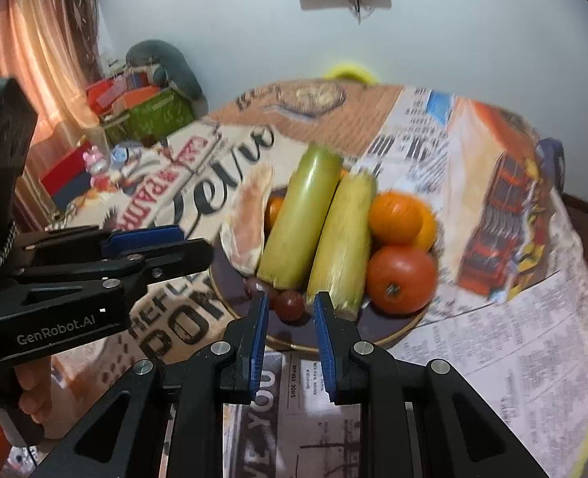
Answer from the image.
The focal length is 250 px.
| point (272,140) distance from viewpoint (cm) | 36.1 |
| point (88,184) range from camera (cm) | 73.1 |
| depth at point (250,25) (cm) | 93.3 |
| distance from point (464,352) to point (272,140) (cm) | 35.4 |
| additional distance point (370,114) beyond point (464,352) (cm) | 24.9 |
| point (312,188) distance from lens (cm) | 18.1 |
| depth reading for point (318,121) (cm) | 39.1 |
